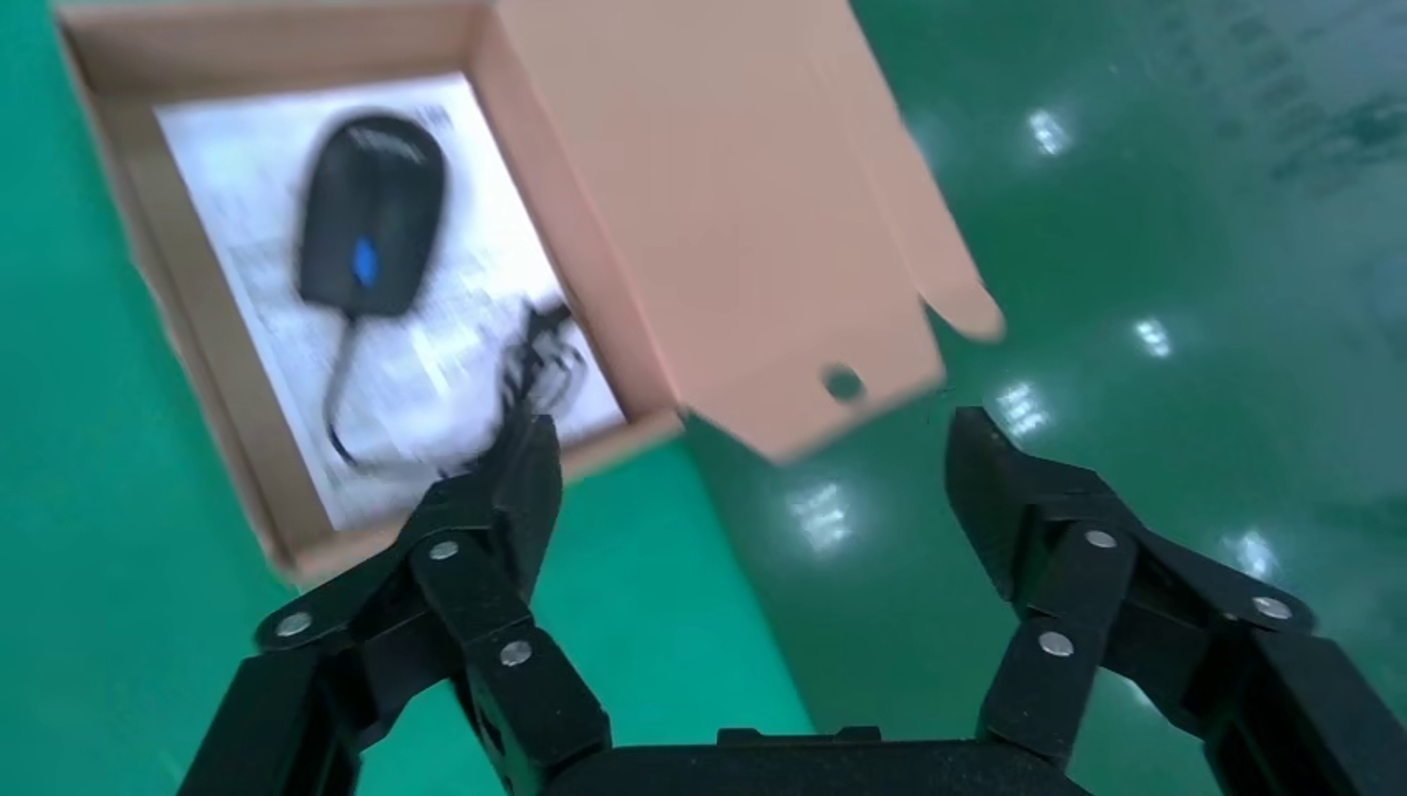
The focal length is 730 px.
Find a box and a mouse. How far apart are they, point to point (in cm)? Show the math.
Box: pixel (749, 232), depth ≈ 39.4 cm
Mouse: pixel (374, 203), depth ≈ 33.5 cm
Gap across the image ≈ 17.8 cm
Depth gap = 39.4 - 33.5 = 5.9 cm
Distance = √(gap across the image² + depth gap²) = √(17.8² + 5.9²) = 18.8 cm
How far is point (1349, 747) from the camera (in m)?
0.07
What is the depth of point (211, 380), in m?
0.30
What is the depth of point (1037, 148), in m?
0.69
